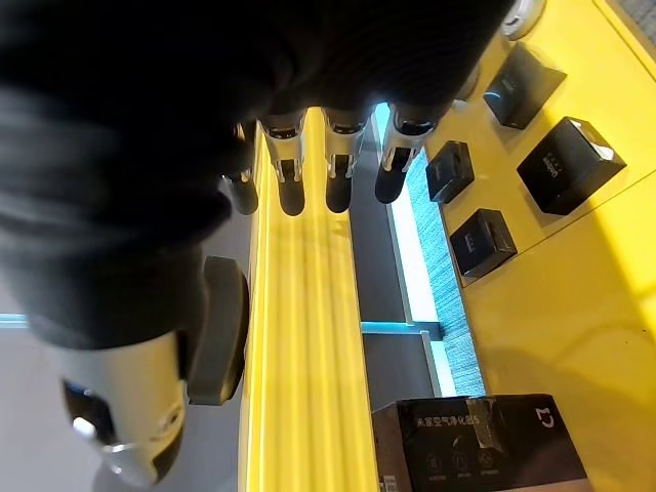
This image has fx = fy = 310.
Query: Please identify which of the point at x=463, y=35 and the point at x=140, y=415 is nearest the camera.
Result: That's the point at x=463, y=35.
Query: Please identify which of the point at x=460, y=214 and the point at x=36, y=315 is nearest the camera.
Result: That's the point at x=36, y=315.
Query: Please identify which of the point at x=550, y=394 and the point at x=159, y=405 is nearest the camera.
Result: That's the point at x=159, y=405.
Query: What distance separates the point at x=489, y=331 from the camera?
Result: 56.0 cm from the camera.
